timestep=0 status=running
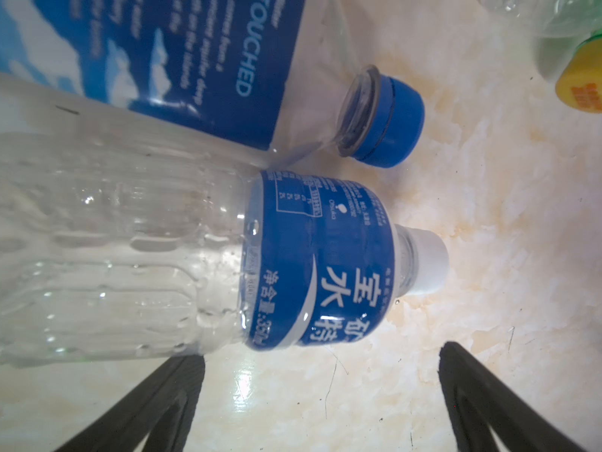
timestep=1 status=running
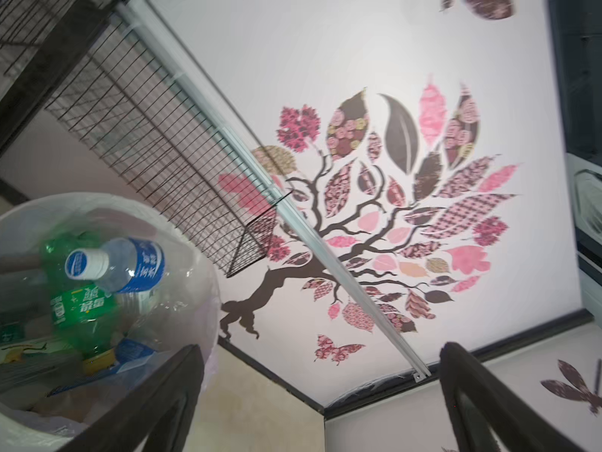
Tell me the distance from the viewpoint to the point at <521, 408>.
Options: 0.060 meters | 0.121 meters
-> 0.060 meters
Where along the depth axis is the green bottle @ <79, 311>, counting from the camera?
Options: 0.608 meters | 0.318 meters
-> 0.318 meters
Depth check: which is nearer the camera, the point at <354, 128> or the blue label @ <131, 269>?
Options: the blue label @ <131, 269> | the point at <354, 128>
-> the blue label @ <131, 269>
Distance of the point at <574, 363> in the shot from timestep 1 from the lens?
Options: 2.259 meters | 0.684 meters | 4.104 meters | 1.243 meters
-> 0.684 meters
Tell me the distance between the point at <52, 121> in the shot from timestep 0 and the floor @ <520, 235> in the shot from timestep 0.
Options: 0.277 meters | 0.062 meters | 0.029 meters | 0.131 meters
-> 0.277 meters
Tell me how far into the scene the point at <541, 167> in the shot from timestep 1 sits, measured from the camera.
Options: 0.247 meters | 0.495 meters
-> 0.495 meters
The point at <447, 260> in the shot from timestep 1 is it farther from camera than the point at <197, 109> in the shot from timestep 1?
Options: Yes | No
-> Yes
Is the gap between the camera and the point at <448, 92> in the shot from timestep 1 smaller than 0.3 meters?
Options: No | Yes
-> No
